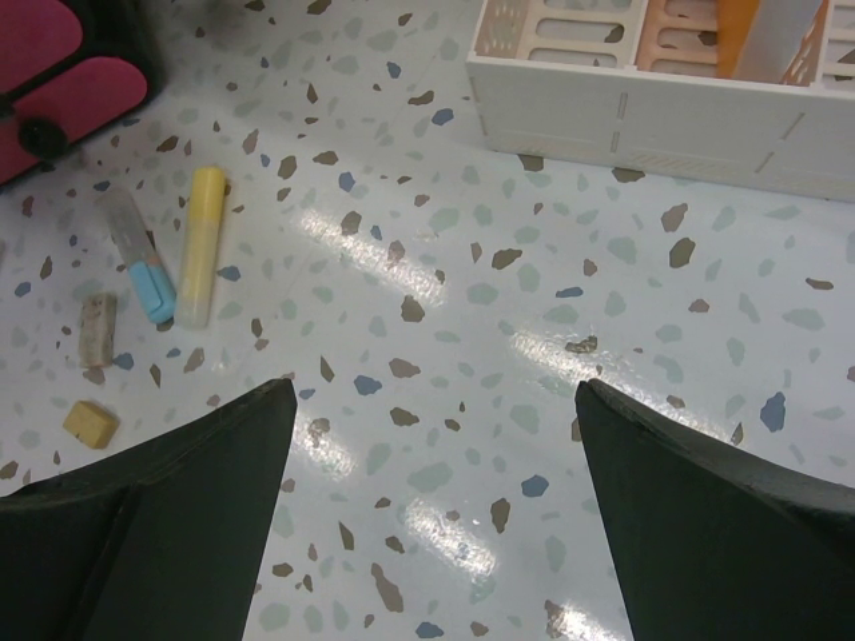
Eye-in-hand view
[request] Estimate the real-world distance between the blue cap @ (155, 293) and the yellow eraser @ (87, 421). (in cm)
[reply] approx. 10.2cm
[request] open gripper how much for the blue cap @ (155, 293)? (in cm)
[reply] approx. 2.2cm
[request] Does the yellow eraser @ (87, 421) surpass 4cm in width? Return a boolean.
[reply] false
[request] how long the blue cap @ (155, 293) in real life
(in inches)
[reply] approx. 1.9in
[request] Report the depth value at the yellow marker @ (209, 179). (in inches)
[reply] approx. 14.8in
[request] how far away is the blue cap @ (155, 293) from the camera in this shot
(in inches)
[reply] approx. 14.6in
